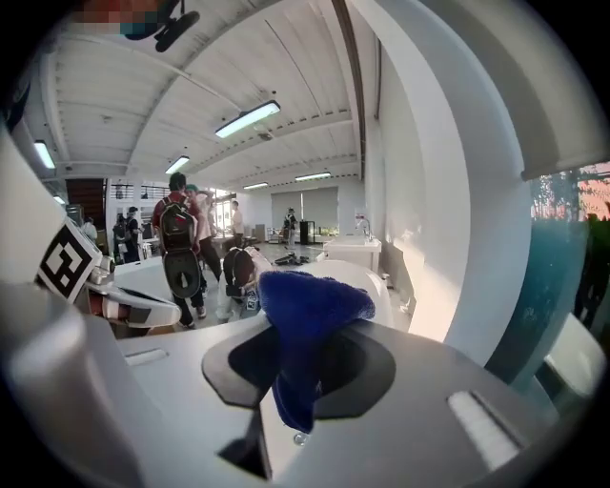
[request] Distance of the surface at (313, 341) from the lens? In inches, please. Answer in a sentence.
[reply] The camera is separated from the surface at (313, 341) by 2.4 in.
[request] How far apart are the surface at (172, 256) and the bathtub at (373, 279) in real space, point to point? In inches, please. Answer in a sentence.
[reply] The surface at (172, 256) and the bathtub at (373, 279) sit about 65.0 in from each other.
[request] camera to the bathtub at (373, 279) distance pls
In inches, please. Answer in a sentence.
[reply] In camera coordinates, the bathtub at (373, 279) has a depth of 35.0 in.
